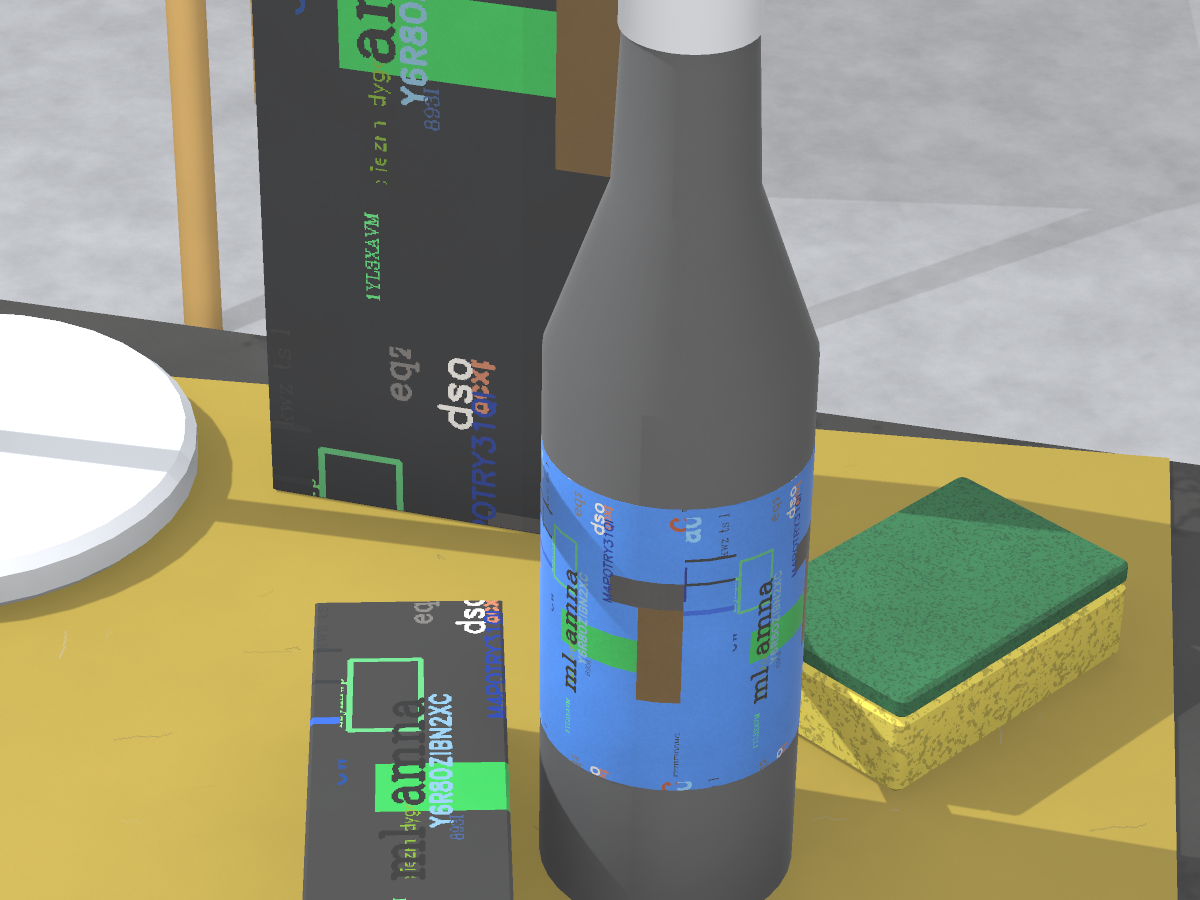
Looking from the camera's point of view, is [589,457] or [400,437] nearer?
[589,457]

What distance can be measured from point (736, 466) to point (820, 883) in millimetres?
128

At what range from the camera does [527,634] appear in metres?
0.878

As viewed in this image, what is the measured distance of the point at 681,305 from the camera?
702 mm

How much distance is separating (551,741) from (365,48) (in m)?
0.192

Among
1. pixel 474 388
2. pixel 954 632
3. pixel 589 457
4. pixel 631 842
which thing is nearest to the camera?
pixel 589 457

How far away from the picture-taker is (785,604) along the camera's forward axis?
2.450 feet

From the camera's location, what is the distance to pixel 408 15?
845 mm

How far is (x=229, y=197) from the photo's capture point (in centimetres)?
268.2

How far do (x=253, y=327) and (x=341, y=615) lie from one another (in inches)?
67.29

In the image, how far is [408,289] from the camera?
2.912 ft

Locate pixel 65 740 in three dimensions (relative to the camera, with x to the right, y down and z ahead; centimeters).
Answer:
(-13.2, 7.2, 83.7)

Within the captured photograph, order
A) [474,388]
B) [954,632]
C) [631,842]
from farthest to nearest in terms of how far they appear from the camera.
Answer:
[474,388], [954,632], [631,842]

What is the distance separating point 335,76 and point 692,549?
198 millimetres

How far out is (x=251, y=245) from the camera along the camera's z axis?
2.616 meters

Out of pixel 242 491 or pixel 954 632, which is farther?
pixel 242 491

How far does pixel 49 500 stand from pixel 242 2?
6.997ft

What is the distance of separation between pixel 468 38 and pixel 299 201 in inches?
2.78

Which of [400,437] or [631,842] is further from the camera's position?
[400,437]

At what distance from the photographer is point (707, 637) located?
738mm

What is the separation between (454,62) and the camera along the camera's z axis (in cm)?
84.9

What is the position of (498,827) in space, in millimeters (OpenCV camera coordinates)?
(-22, 83, 749)

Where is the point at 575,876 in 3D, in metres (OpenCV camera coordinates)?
(-0.006, 0.098, 0.784)
